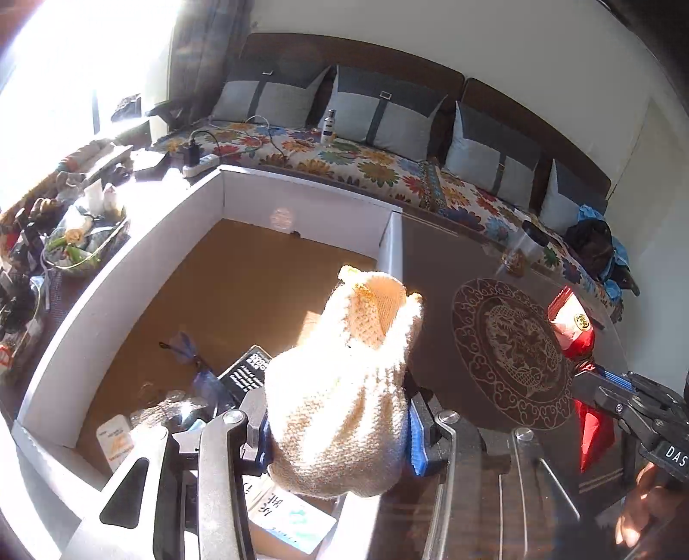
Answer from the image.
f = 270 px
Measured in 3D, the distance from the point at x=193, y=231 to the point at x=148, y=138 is 47.7 inches.
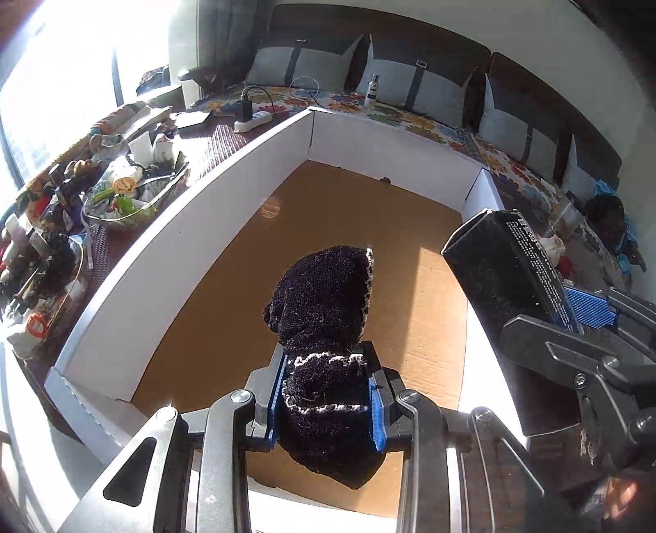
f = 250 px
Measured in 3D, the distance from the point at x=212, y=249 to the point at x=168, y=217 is 3.2 inches.
